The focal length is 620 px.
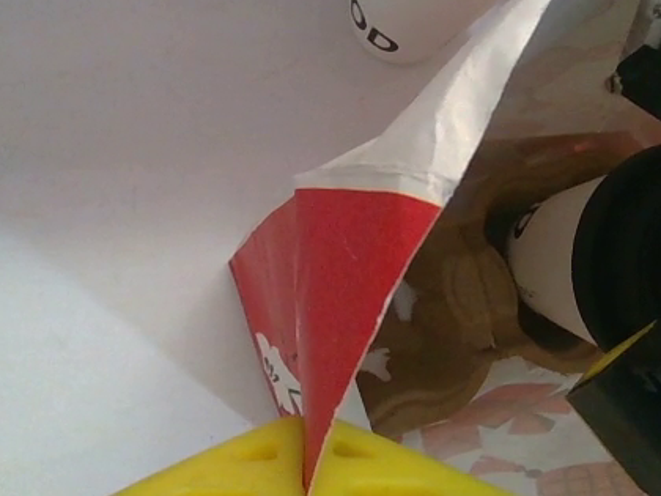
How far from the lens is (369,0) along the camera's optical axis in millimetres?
309

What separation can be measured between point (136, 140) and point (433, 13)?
0.540 feet

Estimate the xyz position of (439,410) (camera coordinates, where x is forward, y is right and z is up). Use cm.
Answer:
(32.5, 5.6, -8.3)

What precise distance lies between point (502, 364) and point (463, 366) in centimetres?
2.3

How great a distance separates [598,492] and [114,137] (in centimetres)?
32.2

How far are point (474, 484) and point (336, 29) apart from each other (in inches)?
12.57

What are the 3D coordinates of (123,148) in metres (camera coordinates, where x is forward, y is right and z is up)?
(0.321, -0.110, 0.053)

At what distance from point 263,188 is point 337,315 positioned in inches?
10.37

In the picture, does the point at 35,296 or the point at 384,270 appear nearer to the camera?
the point at 384,270

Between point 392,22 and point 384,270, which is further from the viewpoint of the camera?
point 392,22

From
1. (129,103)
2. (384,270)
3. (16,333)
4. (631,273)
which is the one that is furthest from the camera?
(129,103)

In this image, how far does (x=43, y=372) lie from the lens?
301 mm

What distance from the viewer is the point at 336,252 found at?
8.0 centimetres

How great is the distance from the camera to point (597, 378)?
16.2cm

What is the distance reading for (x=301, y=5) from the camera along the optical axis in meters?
0.350

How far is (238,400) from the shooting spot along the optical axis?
31.8 centimetres

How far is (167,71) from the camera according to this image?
13.03 inches

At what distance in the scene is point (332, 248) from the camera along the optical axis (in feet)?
0.267

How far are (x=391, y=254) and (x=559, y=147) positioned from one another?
30.6 cm

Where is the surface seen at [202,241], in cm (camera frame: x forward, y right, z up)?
(32.4, -6.8, 0.3)

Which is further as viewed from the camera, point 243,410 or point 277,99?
point 277,99

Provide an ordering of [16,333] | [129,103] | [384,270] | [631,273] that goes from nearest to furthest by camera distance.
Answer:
[384,270] < [631,273] < [16,333] < [129,103]

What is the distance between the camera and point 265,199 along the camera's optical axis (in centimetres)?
33.3
